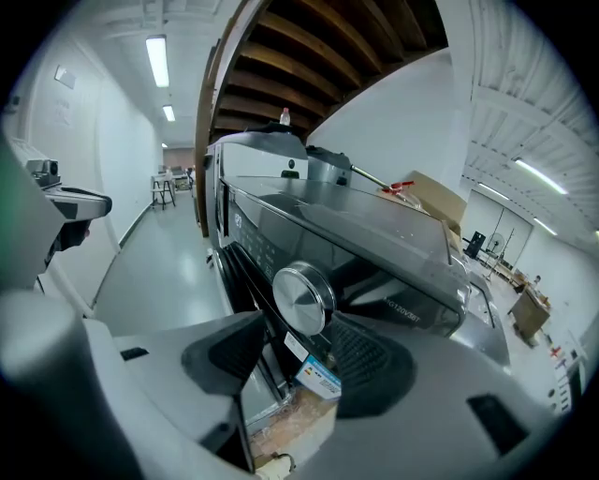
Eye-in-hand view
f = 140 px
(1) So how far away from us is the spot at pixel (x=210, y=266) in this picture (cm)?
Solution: 122.8 centimeters
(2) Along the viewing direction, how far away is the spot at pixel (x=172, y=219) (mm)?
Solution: 2044 millimeters
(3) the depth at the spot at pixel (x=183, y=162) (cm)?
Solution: 453.7 centimeters
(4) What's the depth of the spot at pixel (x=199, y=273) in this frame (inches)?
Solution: 44.5 inches
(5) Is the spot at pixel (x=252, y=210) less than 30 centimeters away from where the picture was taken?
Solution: yes
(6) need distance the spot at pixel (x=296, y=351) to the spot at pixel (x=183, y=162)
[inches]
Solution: 294.9 inches
